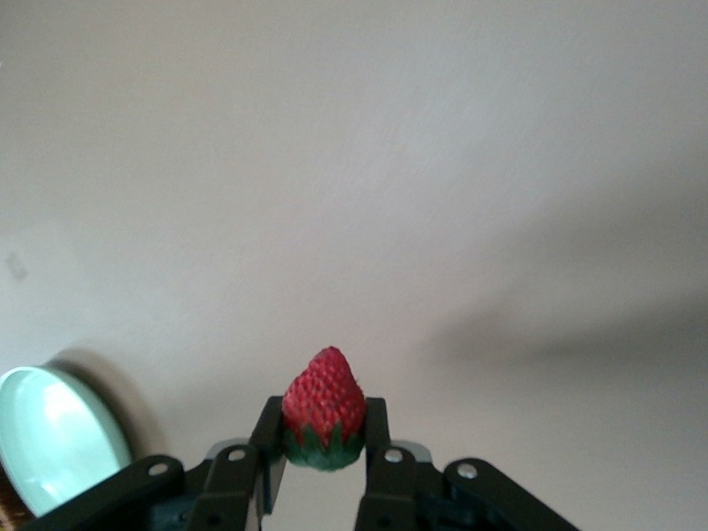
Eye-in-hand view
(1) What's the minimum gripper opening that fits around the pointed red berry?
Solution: Side to side, the width of the pointed red berry is about 2.9 cm.
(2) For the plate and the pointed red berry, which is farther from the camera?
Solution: In this photo, of the plate and the pointed red berry, the more distant one is the plate.
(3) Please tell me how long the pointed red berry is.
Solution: Judging from the image, the pointed red berry is about 4.3 cm long.
